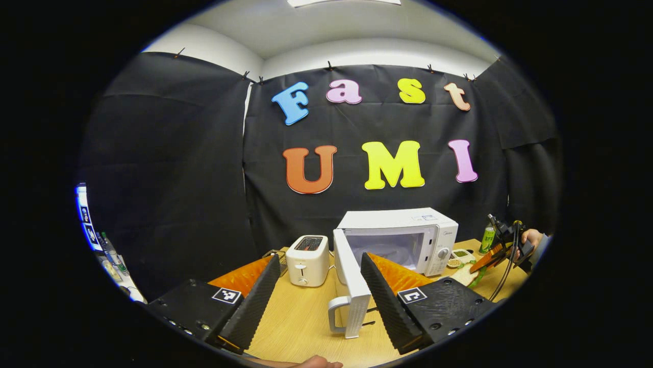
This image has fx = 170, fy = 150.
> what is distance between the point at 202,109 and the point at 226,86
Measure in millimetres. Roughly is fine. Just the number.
267
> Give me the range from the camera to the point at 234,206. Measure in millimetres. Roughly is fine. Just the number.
787
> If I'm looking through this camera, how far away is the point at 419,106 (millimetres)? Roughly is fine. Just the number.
763
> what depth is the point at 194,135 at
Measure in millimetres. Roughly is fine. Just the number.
600
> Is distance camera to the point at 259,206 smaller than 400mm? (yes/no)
No.
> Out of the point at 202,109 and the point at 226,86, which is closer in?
point at 202,109
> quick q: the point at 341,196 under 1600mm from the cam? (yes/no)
Yes.
